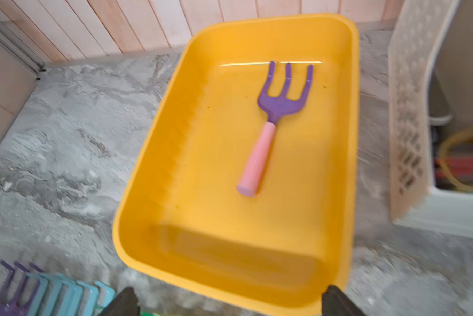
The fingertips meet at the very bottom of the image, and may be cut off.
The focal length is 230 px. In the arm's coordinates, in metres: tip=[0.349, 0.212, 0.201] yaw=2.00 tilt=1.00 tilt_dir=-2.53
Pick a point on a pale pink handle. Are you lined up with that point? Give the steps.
Pale pink handle: at (251, 177)
Spot straight below the gripper: (272, 305)
Gap right in the image ≈ -0.022 m
Gap up in the image ≈ 0.134 m
Image right, in the arm's axes = (cos(yaw), sin(yaw)) = (cos(2.00), sin(2.00)) = (-0.416, 0.909)
Image up, in the arm's axes = (-sin(yaw), cos(yaw)) = (-0.909, -0.416)
Move = gap right * image right + gap up * image up = -0.022 * (-0.416, 0.909) + 0.134 * (-0.909, -0.416) = (-0.113, -0.076) m
New position = tip + move = (0.349, 0.212) + (-0.113, -0.076) = (0.236, 0.136) m
Distance to move = sqrt((-0.113)^2 + (-0.076)^2) = 0.136 m
Lined up (within 0.02 m)? 0.136 >= 0.02, so no
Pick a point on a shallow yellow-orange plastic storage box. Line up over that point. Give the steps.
Shallow yellow-orange plastic storage box: at (260, 251)
Spot straight below the gripper: (272, 305)
Gap right in the image ≈ -0.019 m
Gap up in the image ≈ 0.053 m
Image right, in the arm's axes = (cos(yaw), sin(yaw)) = (cos(2.00), sin(2.00)) = (-0.416, 0.909)
Image up, in the arm's axes = (-sin(yaw), cos(yaw)) = (-0.909, -0.416)
Move = gap right * image right + gap up * image up = -0.019 * (-0.416, 0.909) + 0.053 * (-0.909, -0.416) = (-0.040, -0.039) m
New position = tip + move = (0.349, 0.212) + (-0.040, -0.039) = (0.309, 0.173) m
Distance to move = sqrt((-0.040)^2 + (-0.039)^2) = 0.056 m
Already lined up (within 0.02 m)? 0.056 >= 0.02, so no
